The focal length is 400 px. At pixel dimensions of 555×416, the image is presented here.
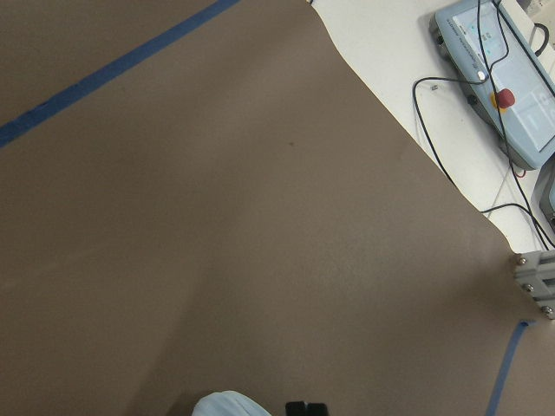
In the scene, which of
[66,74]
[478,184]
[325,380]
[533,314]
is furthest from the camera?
[478,184]

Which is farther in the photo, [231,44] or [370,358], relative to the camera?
[231,44]

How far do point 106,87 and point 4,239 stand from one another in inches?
4.49

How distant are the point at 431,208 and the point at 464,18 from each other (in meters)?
0.46

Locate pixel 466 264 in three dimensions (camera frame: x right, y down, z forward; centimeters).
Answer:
(17.9, 5.2, 38.2)

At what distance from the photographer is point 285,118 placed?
0.33 m

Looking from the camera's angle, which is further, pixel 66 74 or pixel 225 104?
pixel 225 104

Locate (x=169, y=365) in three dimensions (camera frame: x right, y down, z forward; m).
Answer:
(-0.063, 0.090, 0.234)

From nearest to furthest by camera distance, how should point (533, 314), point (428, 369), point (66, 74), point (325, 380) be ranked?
point (66, 74)
point (325, 380)
point (428, 369)
point (533, 314)

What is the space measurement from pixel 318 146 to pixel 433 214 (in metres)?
0.13

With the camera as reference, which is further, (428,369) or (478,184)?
(478,184)

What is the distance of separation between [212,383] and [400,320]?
16.1 cm

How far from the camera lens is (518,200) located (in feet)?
2.10

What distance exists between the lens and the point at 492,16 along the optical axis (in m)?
0.72

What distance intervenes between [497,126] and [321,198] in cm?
45.1

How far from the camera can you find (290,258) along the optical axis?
29.4 centimetres

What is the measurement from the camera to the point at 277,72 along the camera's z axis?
34.1 centimetres

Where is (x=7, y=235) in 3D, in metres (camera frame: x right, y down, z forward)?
(-0.145, 0.013, 0.215)

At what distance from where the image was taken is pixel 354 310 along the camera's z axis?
30.6cm

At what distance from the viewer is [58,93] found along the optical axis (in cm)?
25.0

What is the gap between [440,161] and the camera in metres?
0.58

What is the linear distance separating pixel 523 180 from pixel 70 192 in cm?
68.0

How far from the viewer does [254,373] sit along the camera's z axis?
0.838ft
